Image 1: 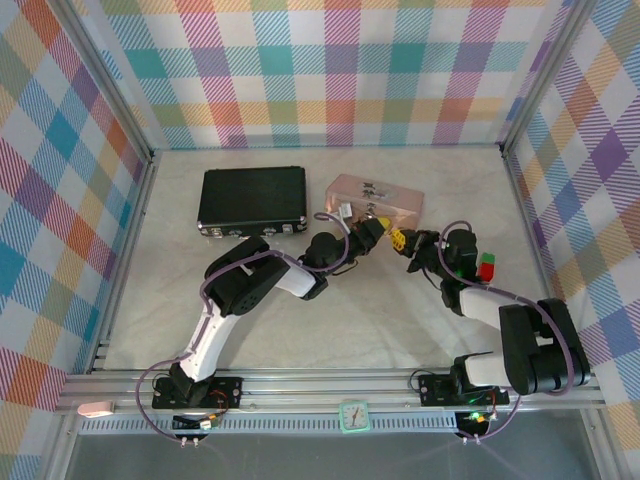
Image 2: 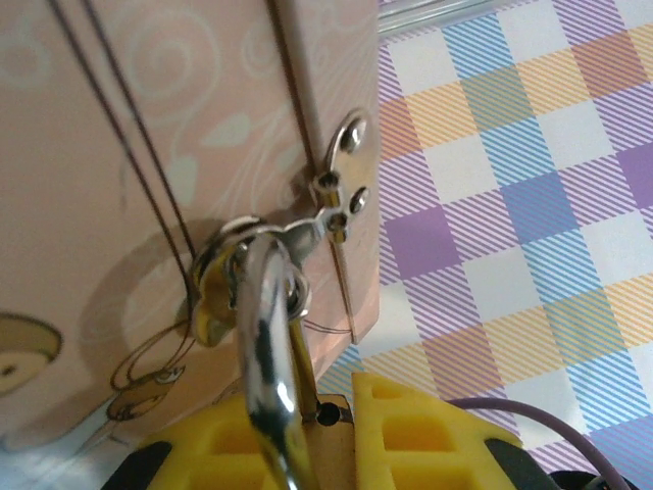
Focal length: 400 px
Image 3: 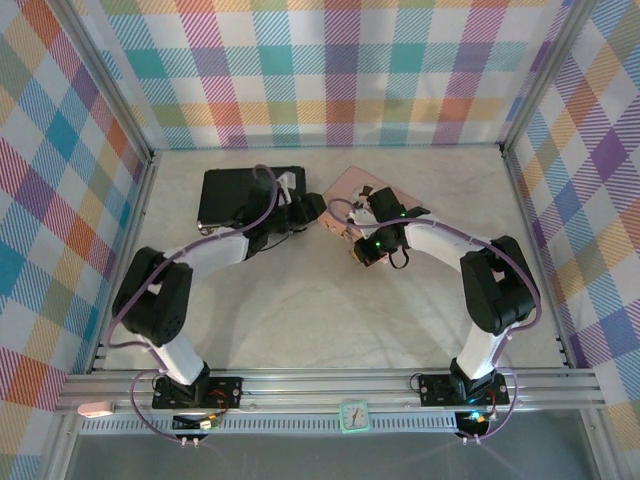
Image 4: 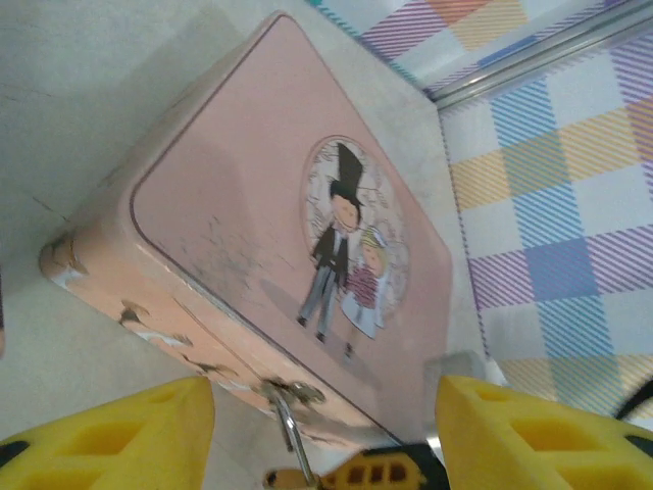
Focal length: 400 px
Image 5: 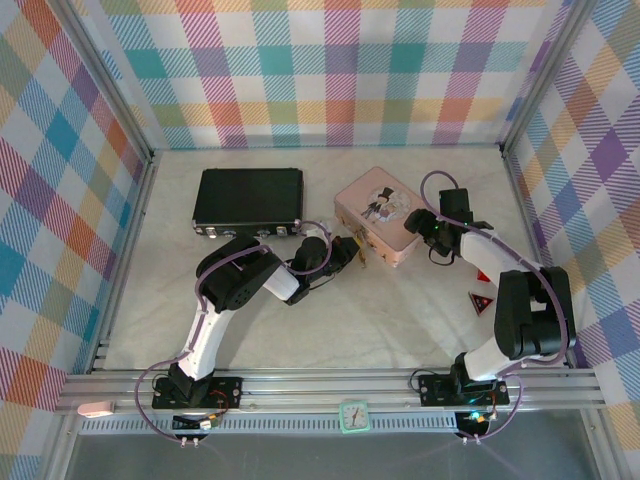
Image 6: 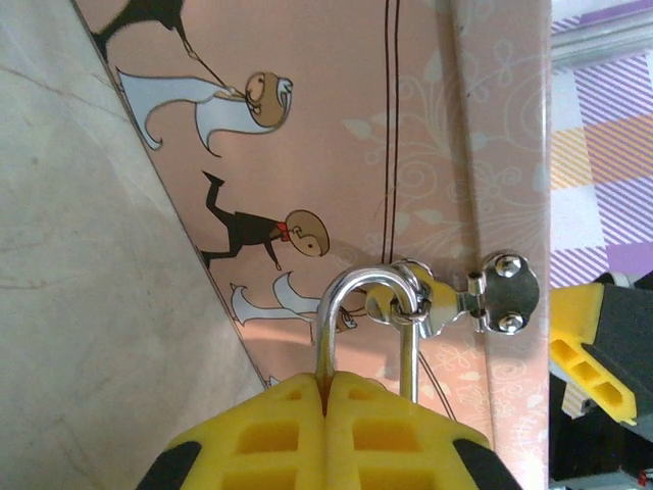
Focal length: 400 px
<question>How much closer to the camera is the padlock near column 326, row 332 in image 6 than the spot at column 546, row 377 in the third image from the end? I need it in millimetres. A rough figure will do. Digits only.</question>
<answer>539</answer>
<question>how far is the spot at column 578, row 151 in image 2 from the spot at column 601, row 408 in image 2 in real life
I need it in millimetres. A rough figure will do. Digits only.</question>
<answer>361</answer>
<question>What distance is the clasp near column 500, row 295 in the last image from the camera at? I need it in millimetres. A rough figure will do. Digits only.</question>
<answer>93</answer>
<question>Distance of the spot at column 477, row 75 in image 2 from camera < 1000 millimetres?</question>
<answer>yes</answer>
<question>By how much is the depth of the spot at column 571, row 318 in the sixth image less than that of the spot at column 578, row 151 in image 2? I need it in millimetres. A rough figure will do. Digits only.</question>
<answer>407</answer>
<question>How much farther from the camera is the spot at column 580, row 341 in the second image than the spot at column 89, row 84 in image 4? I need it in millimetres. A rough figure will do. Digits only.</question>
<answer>327</answer>
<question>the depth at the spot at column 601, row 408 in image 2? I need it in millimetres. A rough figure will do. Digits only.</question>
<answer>533</answer>
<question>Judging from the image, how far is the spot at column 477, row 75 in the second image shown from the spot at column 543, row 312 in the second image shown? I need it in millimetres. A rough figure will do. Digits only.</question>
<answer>363</answer>
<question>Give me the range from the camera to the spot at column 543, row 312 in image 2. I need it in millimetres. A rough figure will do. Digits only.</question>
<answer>554</answer>
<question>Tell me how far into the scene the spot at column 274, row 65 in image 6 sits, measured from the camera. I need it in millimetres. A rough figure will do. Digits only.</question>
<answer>80</answer>
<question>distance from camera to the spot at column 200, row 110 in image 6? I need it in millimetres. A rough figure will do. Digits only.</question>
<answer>88</answer>
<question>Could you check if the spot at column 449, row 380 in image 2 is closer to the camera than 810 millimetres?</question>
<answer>yes</answer>
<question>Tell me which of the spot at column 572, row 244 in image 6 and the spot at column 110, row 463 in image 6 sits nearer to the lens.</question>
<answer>spot at column 110, row 463 in image 6</answer>
